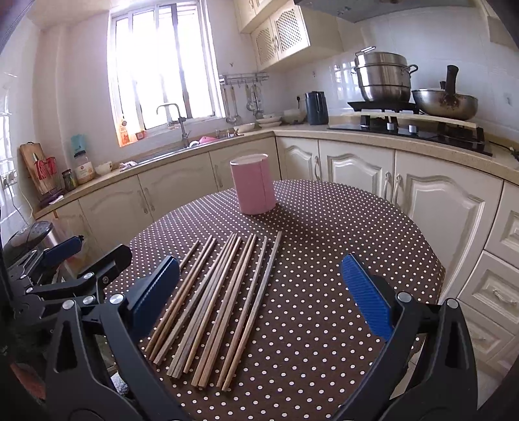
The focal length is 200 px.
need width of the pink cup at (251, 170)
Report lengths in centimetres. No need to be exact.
Best guess: 8 centimetres.
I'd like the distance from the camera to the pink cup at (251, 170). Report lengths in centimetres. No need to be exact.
It's about 39 centimetres away.
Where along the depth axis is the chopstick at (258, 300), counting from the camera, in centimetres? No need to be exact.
The depth is 21 centimetres.
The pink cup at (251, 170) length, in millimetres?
I'd put the pink cup at (251, 170) at 132 millimetres.
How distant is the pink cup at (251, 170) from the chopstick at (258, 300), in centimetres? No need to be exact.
They're about 25 centimetres apart.
